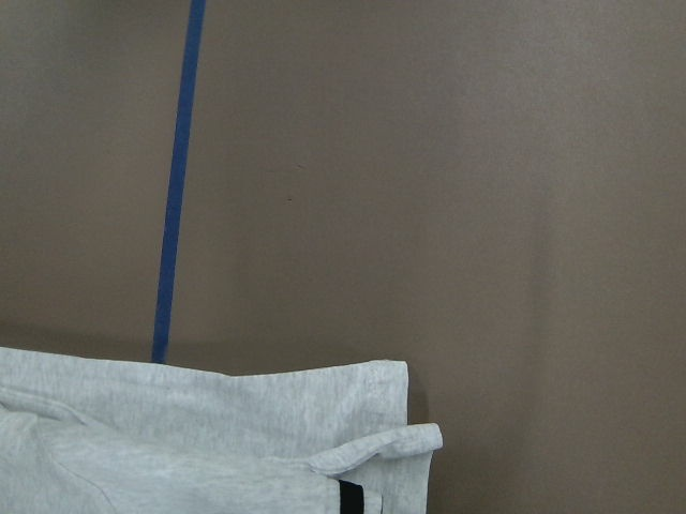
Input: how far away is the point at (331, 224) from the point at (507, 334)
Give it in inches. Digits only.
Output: 4.7
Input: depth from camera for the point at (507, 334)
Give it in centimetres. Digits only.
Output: 27.9
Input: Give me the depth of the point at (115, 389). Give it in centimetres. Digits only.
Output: 30.1
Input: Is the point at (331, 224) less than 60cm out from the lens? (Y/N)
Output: Y
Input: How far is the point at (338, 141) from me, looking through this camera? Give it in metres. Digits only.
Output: 0.303
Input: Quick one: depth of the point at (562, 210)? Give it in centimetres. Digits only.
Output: 28.1
